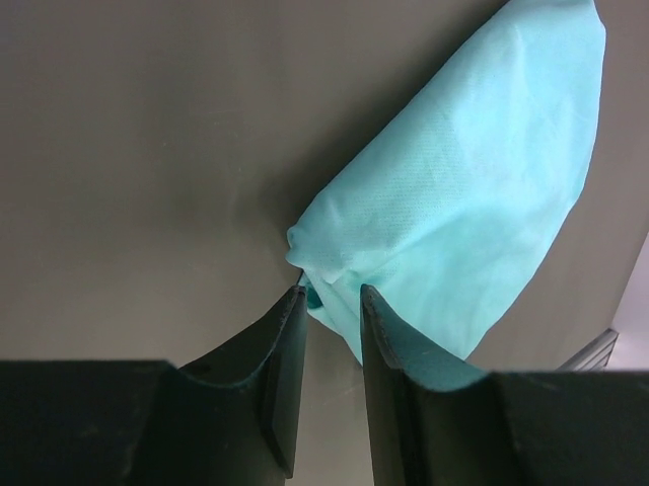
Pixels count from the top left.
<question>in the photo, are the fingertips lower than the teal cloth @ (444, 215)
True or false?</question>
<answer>True</answer>
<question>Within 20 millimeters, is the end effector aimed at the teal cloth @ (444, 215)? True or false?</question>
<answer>False</answer>
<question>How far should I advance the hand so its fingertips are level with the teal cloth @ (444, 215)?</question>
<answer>Roughly 1.8 inches</answer>
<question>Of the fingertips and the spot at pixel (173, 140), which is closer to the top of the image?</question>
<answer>The spot at pixel (173, 140)</answer>
